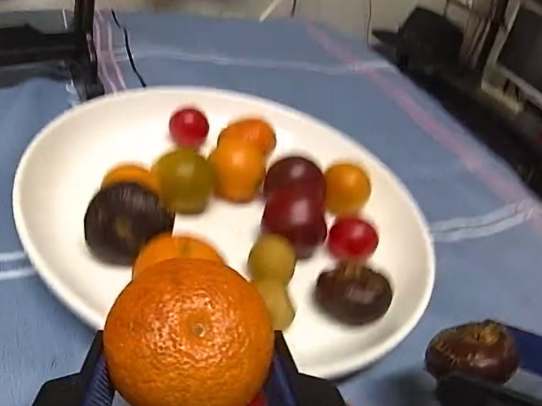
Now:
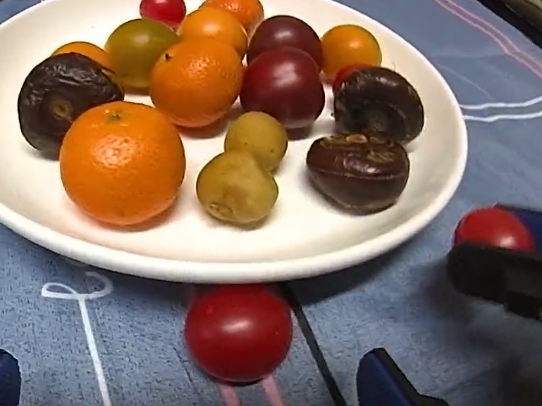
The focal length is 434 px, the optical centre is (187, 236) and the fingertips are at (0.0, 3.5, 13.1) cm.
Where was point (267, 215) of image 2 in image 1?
[287, 328]
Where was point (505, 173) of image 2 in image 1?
[465, 285]
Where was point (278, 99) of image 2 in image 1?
[293, 230]
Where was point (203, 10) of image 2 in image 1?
[229, 140]
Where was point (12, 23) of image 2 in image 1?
[60, 124]
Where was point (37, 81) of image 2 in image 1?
[104, 203]
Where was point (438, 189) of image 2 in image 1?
[413, 307]
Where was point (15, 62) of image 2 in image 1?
[63, 162]
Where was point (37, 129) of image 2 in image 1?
[99, 240]
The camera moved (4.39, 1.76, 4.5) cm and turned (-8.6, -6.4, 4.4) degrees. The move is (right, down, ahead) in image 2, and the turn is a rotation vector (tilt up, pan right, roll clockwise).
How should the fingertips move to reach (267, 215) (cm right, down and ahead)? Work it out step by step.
In image 1: (287, 328)
Lens distortion: small
With the camera's turn undone = (287, 328) rotated by (8.6, 6.4, -4.4) degrees = (342, 254)
Disparity in x = 342 − 267 = 75 px
Pixels from centre = 342 − 187 = 155 px
Depth = (focal length × move right − pixels from centre × move ahead) / disparity = (434 × 4.39 − 155 × 4.5) / 75 = (1905.26 − 697.5) / 75 = 1207.76 / 75 = 16.1 cm
Right of the camera = (x − centre x) × depth / focal length = (267 − 187) × 16.1 / 434 = 3.0 cm
Down from the camera = (y − centre y) × depth / focal length = (215 − 236) × 16.1 / 434 = -0.8 cm
Offset = (right, down, depth) − fingertips = (3.0, -0.8, 16.1) − (0.0, 3.5, 13.1) = (3.0, -4.3, 3.0) cm
Is that point where the fingertips would close? no
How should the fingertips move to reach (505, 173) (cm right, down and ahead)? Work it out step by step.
In image 1: (465, 285)
Lens distortion: too large to triangulate
Depth ≈ 19.7 cm
Right of the camera ≈ 18.1 cm
Down from the camera ≈ -3.6 cm
Offset = (right, down, depth) − fingertips = (18.1, -3.6, 19.7) − (0.0, 3.5, 13.1) = (18.1, -7.1, 6.6) cm
Is that point where the fingertips would close? no
